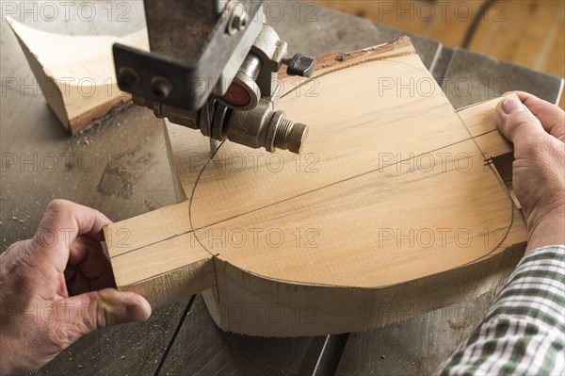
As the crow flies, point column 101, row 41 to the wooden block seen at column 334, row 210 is 368 millimetres.
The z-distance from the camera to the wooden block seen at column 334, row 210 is 716 millimetres.
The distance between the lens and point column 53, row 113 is 914 millimetres.
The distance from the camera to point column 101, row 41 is 935 millimetres.
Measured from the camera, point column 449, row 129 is 766 millimetres away.
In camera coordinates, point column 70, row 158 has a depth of 879 millimetres.
